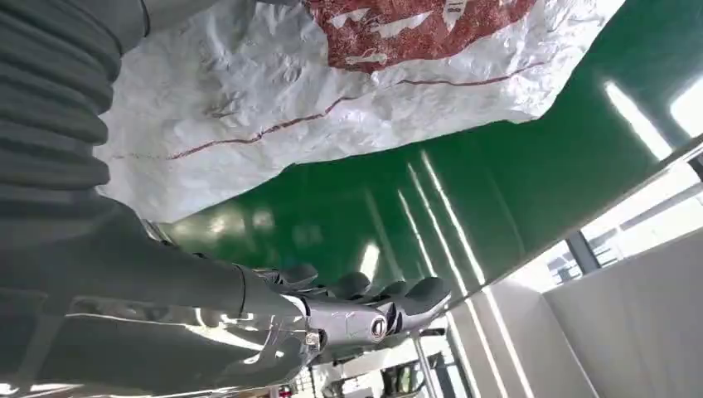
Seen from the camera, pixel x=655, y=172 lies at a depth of 643 mm.
